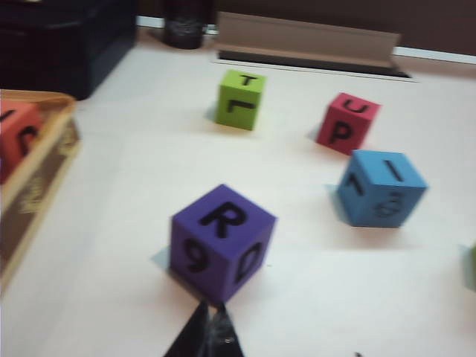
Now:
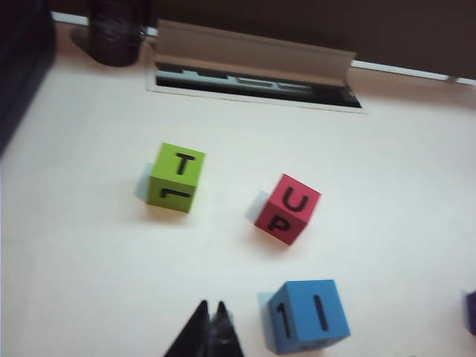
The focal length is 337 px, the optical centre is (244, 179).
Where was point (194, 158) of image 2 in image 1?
[257, 78]
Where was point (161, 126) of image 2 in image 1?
hidden
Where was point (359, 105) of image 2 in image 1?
[409, 76]
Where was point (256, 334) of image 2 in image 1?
[327, 210]
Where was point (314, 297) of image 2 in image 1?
[386, 161]
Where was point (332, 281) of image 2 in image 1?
[403, 154]
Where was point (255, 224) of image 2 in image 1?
[317, 141]
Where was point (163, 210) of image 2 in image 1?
[229, 127]
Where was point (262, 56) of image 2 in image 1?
[311, 41]
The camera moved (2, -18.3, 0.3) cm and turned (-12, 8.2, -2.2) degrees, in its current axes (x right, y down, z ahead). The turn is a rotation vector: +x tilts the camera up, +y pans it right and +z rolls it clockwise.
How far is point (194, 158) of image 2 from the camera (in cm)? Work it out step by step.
Same point in image 1: (257, 78)
Lens distortion: small
Corrected for the turn = (257, 78) rotated by (12, -8.2, 2.2) degrees = (213, -6)
Parallax in y = -6 − 158 = -164 px
Pixels from centre = -6 − 179 = -185 px
Depth = (focal length × move down − pixels from centre × move ahead) ÷ parallax = (337 × (-18.3) − (-185) × 0.3) ÷ (-164) = (-6167.1 − (-55.5)) ÷ (-164) = -6111.6 ÷ (-164) = 37.3 cm
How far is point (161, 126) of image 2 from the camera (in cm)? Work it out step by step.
Same point in image 1: hidden, so can't triangulate
Depth ≈ 46.1 cm
